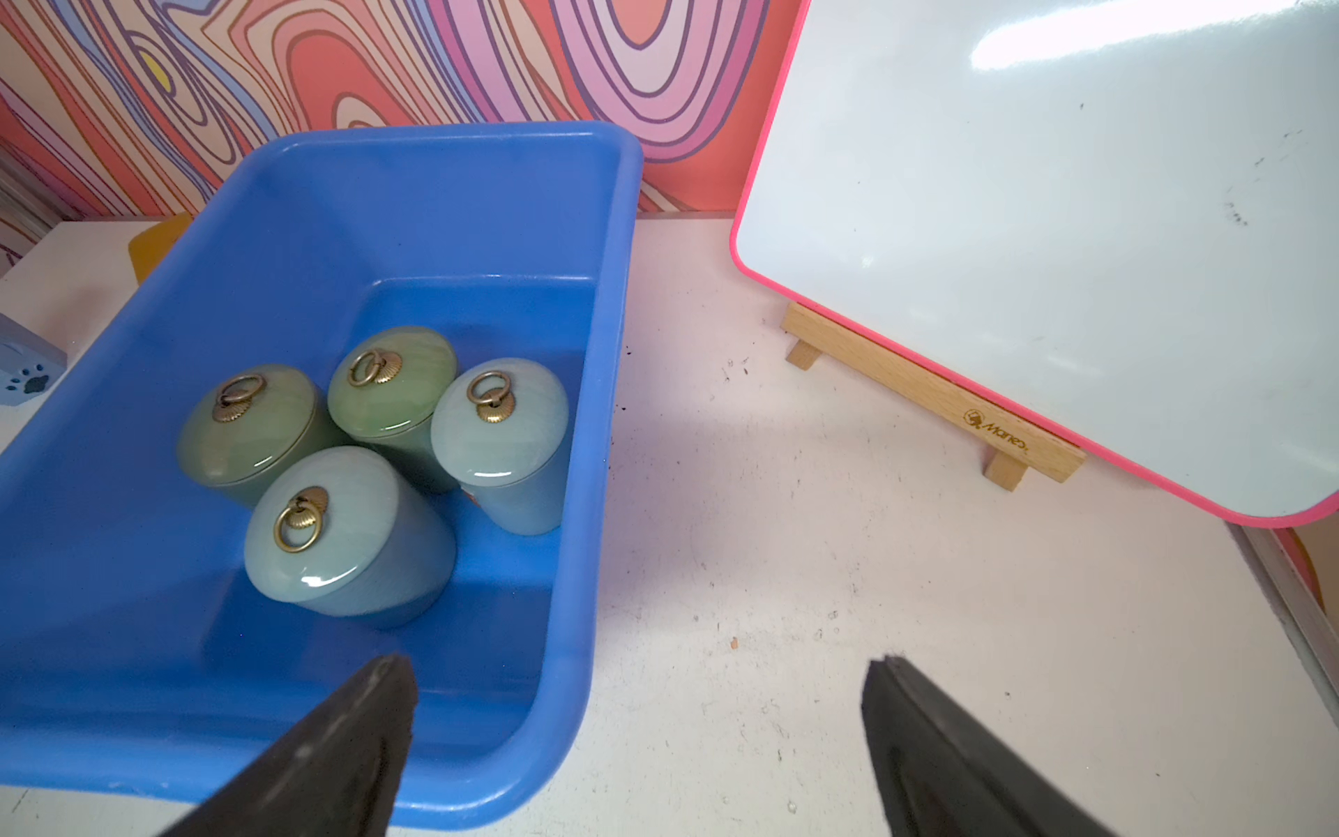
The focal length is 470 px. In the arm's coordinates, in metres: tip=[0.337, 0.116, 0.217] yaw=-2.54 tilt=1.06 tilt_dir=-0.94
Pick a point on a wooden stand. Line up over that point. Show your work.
Wooden stand: pixel (1025, 446)
Spot straight below the gripper: (669, 732)
Gap right in the image ≈ 0.221 m
Gap up in the image ≈ 0.138 m
Image right, in the arm's axes = (cos(yaw), sin(yaw)) = (cos(-2.54), sin(-2.54)) = (-0.824, -0.566)
Image up, in the arm's axes = (-sin(yaw), cos(yaw)) = (0.566, -0.824)
Move = gap right × image right + gap up × image up = 0.221 × (-0.824, -0.566) + 0.138 × (0.566, -0.824) = (-0.104, -0.239) m
New position = tip + move = (0.337, 0.116) + (-0.104, -0.239) = (0.233, -0.123) m
Length of the move = √((-0.104)² + (-0.239)²) = 0.261 m
Already lined up (within 0.02 m)? 0.261 ≥ 0.02, so no
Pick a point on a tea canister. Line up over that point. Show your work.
Tea canister: pixel (351, 547)
Spot straight below the gripper: (669, 732)
Gap right in the image ≈ -0.158 m
Gap up in the image ≈ 0.070 m
Image right, in the arm's axes = (cos(yaw), sin(yaw)) = (cos(-2.54), sin(-2.54)) = (-0.824, -0.566)
Image up, in the arm's axes = (-sin(yaw), cos(yaw)) = (0.566, -0.824)
Move = gap right × image right + gap up × image up = -0.158 × (-0.824, -0.566) + 0.070 × (0.566, -0.824) = (0.170, 0.032) m
New position = tip + move = (0.337, 0.116) + (0.170, 0.032) = (0.507, 0.148) m
Length of the move = √(0.170² + 0.032²) = 0.173 m
Already lined up (within 0.02 m)? 0.173 ≥ 0.02, so no
